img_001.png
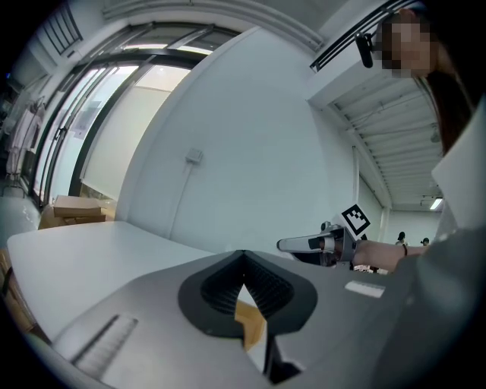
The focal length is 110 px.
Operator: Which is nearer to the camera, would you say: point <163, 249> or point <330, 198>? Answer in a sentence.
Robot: Comparing point <163, 249> with point <330, 198>, the nearer to the camera is point <163, 249>.
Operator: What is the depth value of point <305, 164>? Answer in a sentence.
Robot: The camera is separated from point <305, 164> by 922 mm.
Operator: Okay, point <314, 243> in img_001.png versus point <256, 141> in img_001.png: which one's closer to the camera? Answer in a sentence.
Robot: Between point <314, 243> in img_001.png and point <256, 141> in img_001.png, the one that comes first in depth is point <314, 243> in img_001.png.
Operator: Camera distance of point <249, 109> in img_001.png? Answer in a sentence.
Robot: From the look of it, point <249, 109> in img_001.png is 793 mm from the camera.
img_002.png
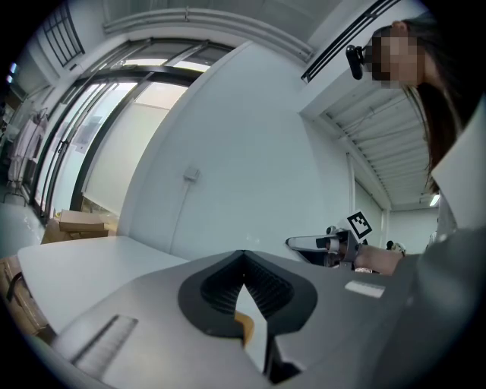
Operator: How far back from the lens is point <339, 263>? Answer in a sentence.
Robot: From where the picture was taken, point <339, 263> is about 180 mm away.
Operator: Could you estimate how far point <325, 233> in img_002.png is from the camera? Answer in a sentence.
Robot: Point <325, 233> in img_002.png sits 990 mm from the camera.
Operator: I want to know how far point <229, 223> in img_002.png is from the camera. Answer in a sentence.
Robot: The camera sees point <229, 223> in img_002.png at a depth of 735 mm.
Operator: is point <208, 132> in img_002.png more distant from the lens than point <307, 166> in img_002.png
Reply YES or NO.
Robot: NO.
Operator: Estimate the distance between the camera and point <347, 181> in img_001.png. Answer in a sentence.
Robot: The camera is separated from point <347, 181> in img_001.png by 1165 mm.
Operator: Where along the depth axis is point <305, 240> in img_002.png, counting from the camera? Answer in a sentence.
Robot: The camera sees point <305, 240> in img_002.png at a depth of 210 mm.
